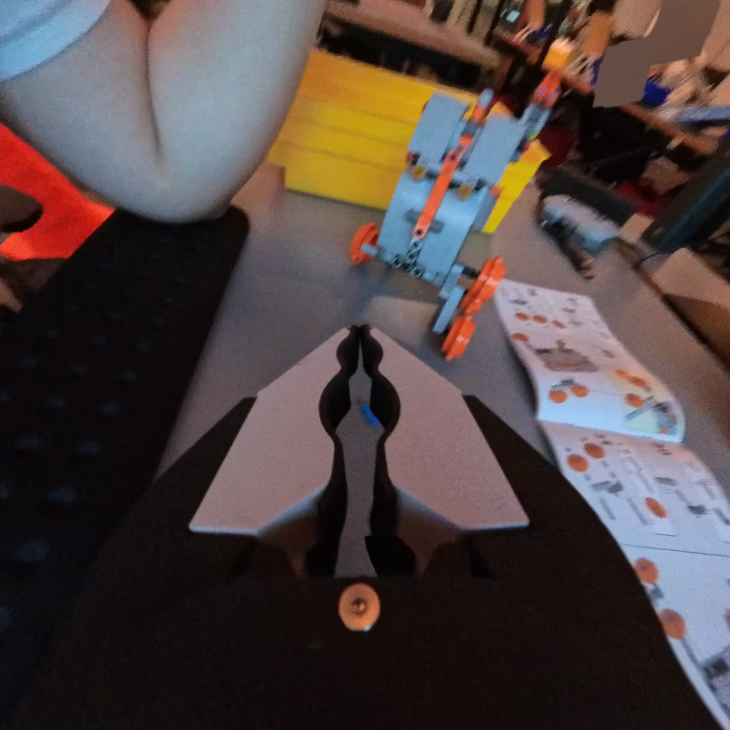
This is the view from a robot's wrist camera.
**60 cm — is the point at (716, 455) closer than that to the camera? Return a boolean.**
True

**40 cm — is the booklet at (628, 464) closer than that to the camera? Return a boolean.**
True

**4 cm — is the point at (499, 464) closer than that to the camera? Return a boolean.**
False

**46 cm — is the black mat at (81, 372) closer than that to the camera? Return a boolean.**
True

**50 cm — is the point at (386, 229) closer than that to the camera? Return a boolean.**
True

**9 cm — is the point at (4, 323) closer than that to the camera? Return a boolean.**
False

